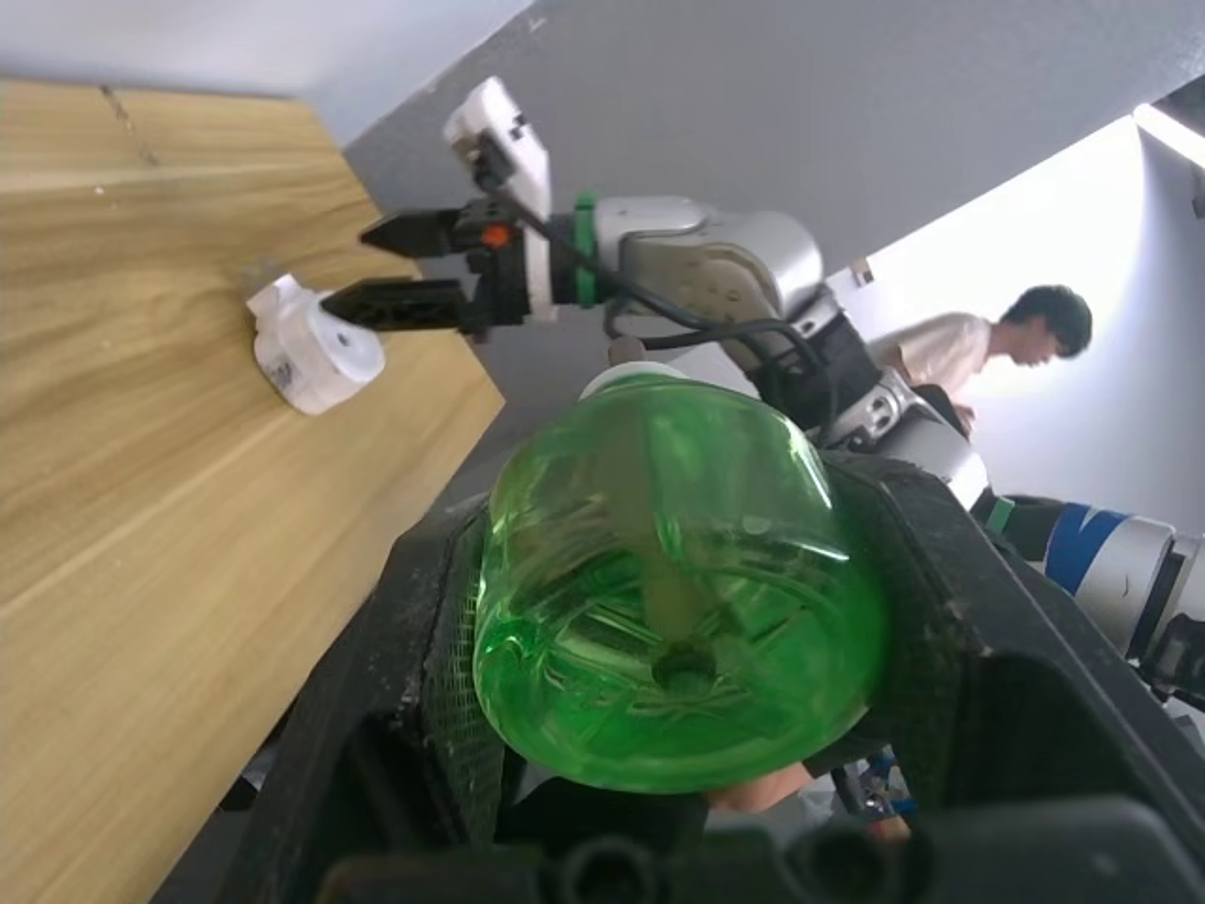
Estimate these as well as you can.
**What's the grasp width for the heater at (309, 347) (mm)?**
About 44 mm.

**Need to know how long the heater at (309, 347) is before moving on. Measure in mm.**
About 73 mm.

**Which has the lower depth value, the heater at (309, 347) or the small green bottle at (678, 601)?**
The small green bottle.

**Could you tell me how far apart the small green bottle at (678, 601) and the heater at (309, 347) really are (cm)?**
About 34.0 cm.

